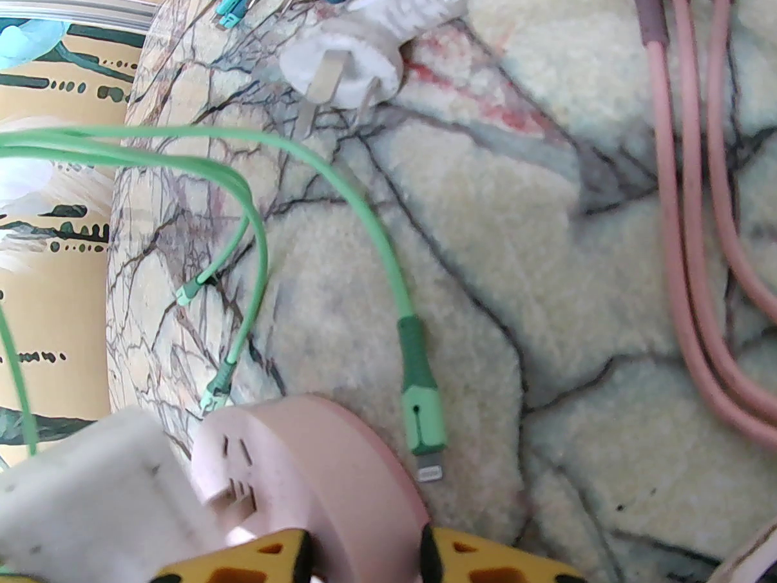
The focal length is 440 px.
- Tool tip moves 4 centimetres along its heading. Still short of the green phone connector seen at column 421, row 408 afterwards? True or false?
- False.
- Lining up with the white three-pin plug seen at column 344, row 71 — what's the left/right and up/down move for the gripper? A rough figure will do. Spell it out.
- One centimetre to the left, nine centimetres up.
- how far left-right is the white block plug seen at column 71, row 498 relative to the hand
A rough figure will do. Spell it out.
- Seven centimetres to the left.
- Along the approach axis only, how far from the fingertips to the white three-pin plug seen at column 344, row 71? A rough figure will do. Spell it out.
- Five centimetres.
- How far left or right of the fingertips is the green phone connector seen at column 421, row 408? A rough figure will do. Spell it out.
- One centimetre to the right.
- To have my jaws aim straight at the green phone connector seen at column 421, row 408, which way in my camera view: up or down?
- Up.
